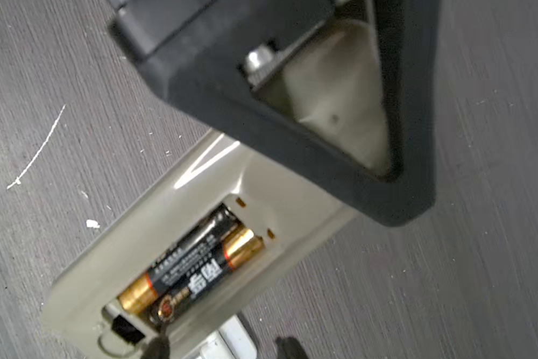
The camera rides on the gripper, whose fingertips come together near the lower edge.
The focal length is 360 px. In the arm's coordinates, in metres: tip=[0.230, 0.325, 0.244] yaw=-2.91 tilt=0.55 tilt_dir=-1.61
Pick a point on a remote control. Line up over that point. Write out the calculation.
Remote control: at (208, 175)
Spot straight below the gripper: (211, 318)
Error right in the picture ≈ -0.003 m
Error up in the picture ≈ 0.044 m
Picture right, in the arm's axes = (cos(yaw), sin(yaw)) = (cos(-2.91), sin(-2.91)) = (-0.973, -0.230)
Picture up, in the arm's axes = (-sin(yaw), cos(yaw)) = (0.230, -0.973)
Move = error right × picture right + error up × picture up = -0.003 × (-0.973, -0.230) + 0.044 × (0.230, -0.973) = (0.013, -0.042) m
Target = tip + move = (0.230, 0.325) + (0.013, -0.042) = (0.243, 0.283) m
Distance to move = √(0.013² + (-0.042)²) = 0.044 m
Lined up before moving (within 0.02 m)? 0.044 ≥ 0.02, so no
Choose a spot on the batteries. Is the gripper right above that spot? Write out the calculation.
Batteries: at (193, 261)
Spot straight below the gripper: (211, 318)
Error right in the picture ≈ -0.006 m
Error up in the picture ≈ 0.018 m
Picture right, in the arm's axes = (cos(yaw), sin(yaw)) = (cos(-2.91), sin(-2.91)) = (-0.973, -0.230)
Picture up, in the arm's axes = (-sin(yaw), cos(yaw)) = (0.230, -0.973)
Move = error right × picture right + error up × picture up = -0.006 × (-0.973, -0.230) + 0.018 × (0.230, -0.973) = (0.010, -0.016) m
Target = tip + move = (0.230, 0.325) + (0.010, -0.016) = (0.240, 0.309) m
Distance to move = √(0.010² + (-0.016)²) = 0.019 m
Lined up (within 0.02 m)? 0.019 < 0.02, so yes
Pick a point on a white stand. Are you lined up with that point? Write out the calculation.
White stand: at (233, 350)
Spot straight below the gripper: (211, 318)
Error right in the picture ≈ 0.045 m
Error up in the picture ≈ -0.102 m
Picture right, in the arm's axes = (cos(yaw), sin(yaw)) = (cos(-2.91), sin(-2.91)) = (-0.973, -0.230)
Picture up, in the arm's axes = (-sin(yaw), cos(yaw)) = (0.230, -0.973)
Move = error right × picture right + error up × picture up = 0.045 × (-0.973, -0.230) + (-0.102) × (0.230, -0.973) = (-0.067, 0.089) m
Target = tip + move = (0.230, 0.325) + (-0.067, 0.089) = (0.163, 0.414) m
Distance to move = √((-0.067)² + 0.089²) = 0.111 m
Lined up (within 0.02 m)? 0.111 ≥ 0.02, so no
